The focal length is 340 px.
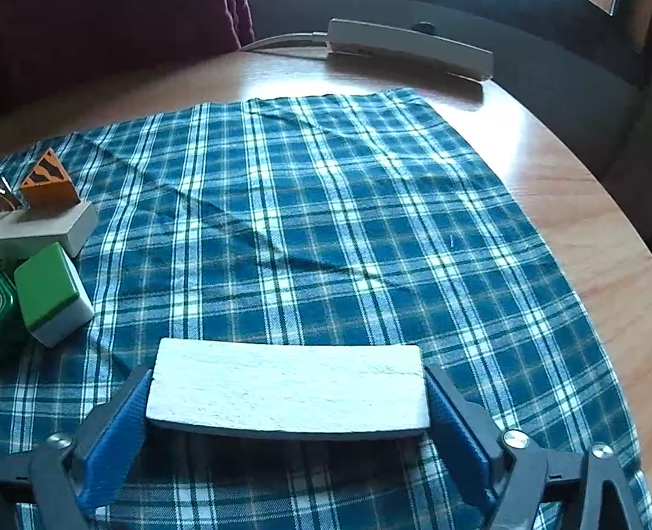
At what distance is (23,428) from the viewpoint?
0.280ft

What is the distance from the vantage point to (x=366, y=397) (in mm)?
100

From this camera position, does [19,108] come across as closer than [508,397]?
No

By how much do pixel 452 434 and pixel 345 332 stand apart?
5.9 cm

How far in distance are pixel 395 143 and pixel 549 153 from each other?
0.165 m

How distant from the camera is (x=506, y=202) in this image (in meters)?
0.185

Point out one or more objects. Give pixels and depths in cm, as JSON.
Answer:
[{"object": "white slab", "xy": [289, 394], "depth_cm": 9.9}]

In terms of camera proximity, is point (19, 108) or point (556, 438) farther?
point (19, 108)

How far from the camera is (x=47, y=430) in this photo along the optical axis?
0.089 meters

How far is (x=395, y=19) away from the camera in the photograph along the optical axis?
19.68 inches

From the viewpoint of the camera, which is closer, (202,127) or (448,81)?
(202,127)

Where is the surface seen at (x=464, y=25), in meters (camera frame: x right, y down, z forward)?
(0.292, -0.473, 0.520)

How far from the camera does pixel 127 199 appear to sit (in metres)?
0.169

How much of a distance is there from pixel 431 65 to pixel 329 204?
278 millimetres

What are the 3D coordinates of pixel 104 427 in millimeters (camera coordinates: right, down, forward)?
(-58, 44, 70)

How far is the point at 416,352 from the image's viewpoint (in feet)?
0.369

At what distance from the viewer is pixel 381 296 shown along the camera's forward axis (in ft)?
0.471

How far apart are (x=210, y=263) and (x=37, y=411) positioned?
0.104 meters
